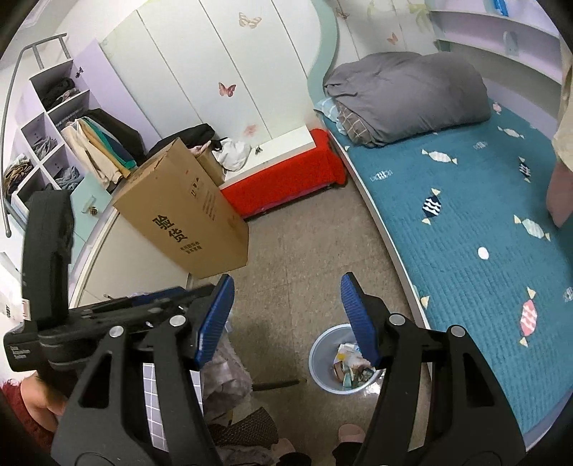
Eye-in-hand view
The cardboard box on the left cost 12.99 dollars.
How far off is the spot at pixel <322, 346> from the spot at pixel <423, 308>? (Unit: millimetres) 390 mm
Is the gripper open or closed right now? The gripper is open.
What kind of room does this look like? A bedroom
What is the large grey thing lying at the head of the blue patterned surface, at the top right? Pillow
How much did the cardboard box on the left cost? 12.99 dollars
